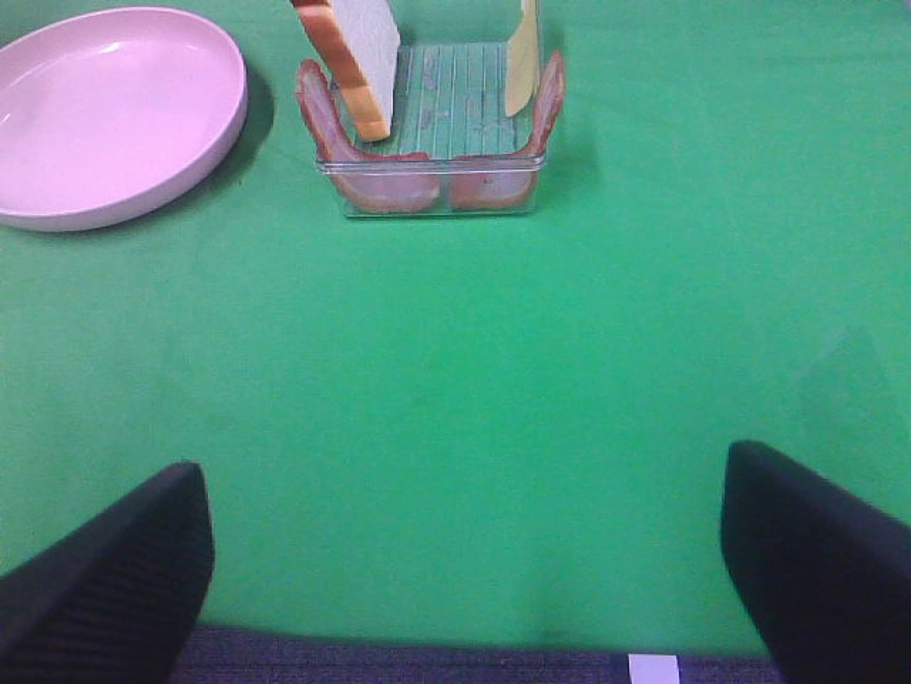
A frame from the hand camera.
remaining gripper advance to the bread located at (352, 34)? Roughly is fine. About 14 inches.
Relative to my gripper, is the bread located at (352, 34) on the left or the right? Left.
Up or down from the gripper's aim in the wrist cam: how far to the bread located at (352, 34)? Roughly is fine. Estimate: 3 inches up.
